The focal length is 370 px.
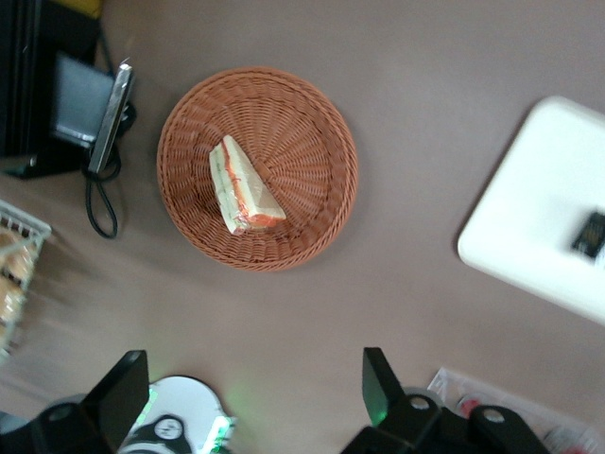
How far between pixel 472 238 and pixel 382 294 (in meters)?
0.171

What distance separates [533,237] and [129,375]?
24.09 inches

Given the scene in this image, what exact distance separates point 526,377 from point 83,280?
0.819m

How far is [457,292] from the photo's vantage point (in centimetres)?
61.3

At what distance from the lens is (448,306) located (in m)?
0.621

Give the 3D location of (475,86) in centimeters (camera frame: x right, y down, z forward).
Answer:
(24.4, -20.9, 52.4)

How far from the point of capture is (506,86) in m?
0.520

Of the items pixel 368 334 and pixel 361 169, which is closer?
pixel 361 169

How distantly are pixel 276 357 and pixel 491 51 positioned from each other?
604 millimetres

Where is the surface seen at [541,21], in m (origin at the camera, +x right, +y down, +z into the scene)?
(0.320, -0.285, 0.495)

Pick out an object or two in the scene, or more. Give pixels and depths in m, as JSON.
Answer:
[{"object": "sandwich", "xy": [241, 188], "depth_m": 0.495}, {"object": "tray", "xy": [540, 218], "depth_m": 0.562}, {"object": "basket", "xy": [303, 123], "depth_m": 0.551}]

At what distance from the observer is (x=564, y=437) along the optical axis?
672mm

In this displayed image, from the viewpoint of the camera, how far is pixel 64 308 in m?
0.695

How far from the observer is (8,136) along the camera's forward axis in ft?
1.512

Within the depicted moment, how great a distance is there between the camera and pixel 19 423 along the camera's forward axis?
0.786m

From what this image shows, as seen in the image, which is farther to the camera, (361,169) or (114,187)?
(114,187)

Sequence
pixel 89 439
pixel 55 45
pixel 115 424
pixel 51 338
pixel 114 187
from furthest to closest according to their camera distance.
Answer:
pixel 51 338 → pixel 114 187 → pixel 55 45 → pixel 115 424 → pixel 89 439

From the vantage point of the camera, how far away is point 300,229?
1.954 ft
